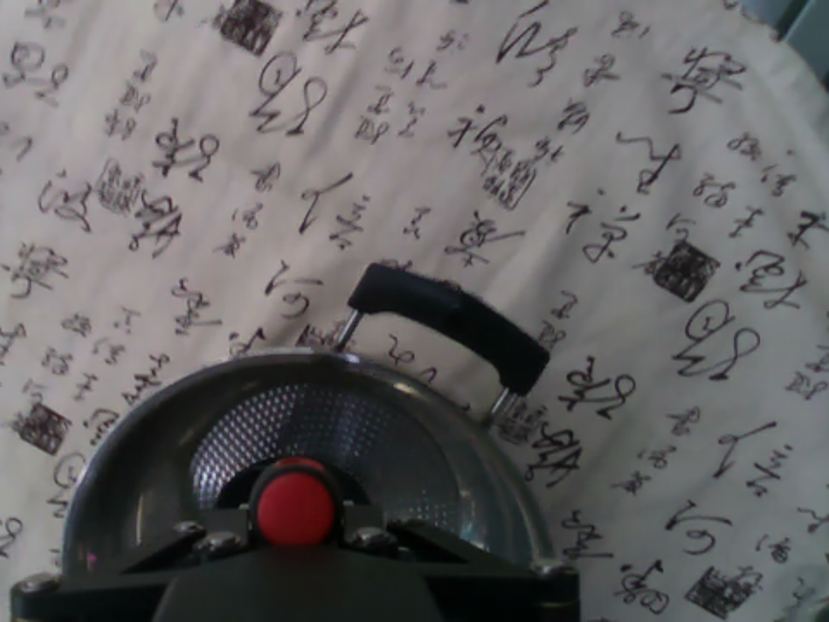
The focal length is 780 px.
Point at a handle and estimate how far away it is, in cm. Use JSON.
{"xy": [398, 292], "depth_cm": 39.5}
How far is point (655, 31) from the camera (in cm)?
45.8
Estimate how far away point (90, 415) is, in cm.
54.6
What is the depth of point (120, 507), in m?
0.494
